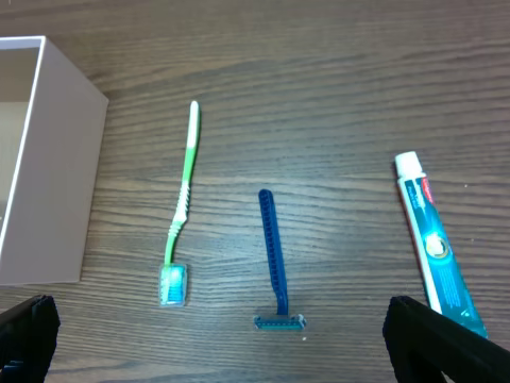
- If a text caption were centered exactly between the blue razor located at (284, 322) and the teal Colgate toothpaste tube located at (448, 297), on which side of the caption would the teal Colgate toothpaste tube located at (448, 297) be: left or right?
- Right.
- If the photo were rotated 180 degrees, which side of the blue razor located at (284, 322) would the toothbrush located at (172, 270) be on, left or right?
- Right.
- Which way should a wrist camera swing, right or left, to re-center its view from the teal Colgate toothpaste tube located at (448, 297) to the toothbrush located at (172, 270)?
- Left.
